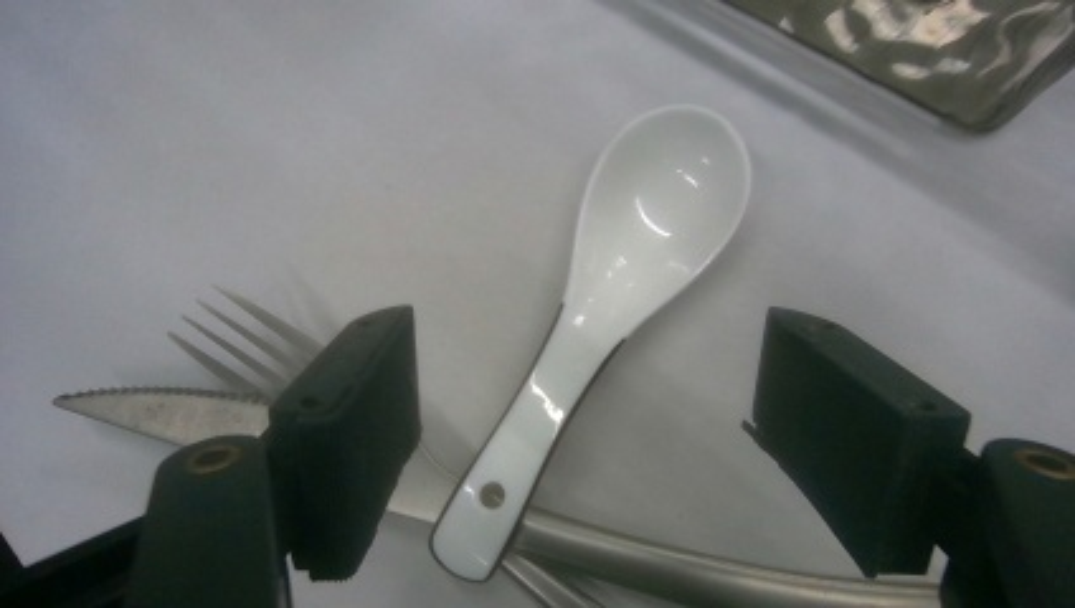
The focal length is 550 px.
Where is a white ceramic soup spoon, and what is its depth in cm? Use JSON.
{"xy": [609, 297], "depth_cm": 14.3}
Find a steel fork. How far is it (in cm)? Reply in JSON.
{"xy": [247, 333], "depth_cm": 16.3}
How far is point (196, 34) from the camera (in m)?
0.199
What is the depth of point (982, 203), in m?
0.159
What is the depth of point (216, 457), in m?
0.065
